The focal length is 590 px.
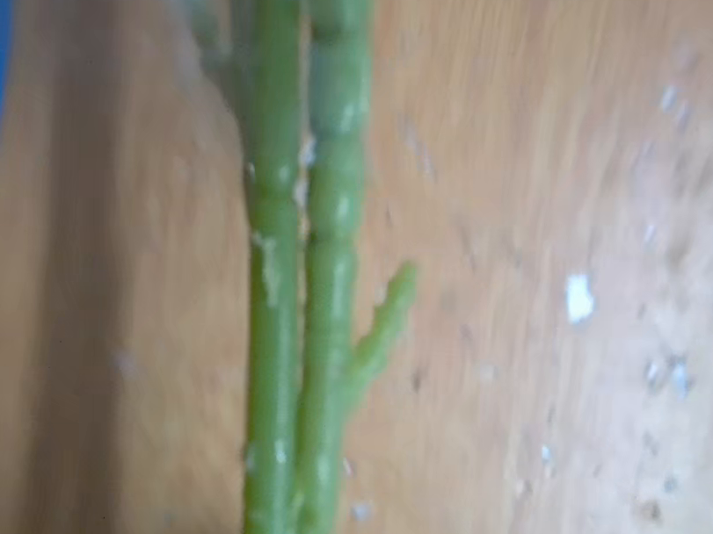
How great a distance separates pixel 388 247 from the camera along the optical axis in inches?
4.74

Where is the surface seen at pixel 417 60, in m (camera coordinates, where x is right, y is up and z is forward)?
(0.011, 0.038, 0.125)

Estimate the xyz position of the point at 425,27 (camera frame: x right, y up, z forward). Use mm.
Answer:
(13, 45, 126)

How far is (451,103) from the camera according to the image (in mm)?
125

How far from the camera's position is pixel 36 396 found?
10.7 cm

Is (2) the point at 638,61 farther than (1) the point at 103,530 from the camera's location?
Yes

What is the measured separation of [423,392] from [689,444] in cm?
5.3

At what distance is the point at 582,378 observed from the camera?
124 millimetres

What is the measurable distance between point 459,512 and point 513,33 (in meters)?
0.090

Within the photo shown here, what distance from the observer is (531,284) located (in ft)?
0.407

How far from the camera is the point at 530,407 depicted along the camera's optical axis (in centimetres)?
12.2

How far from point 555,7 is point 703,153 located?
0.040 meters

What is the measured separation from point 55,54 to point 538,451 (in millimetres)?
122

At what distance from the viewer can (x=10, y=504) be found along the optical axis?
10.5 centimetres

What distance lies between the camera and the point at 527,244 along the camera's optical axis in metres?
0.125

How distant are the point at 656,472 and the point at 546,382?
1.07 inches

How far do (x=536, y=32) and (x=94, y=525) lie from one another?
12.8cm

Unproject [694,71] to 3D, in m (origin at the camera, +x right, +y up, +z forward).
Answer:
(0.066, 0.036, 0.133)

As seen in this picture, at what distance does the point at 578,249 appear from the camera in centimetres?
12.6
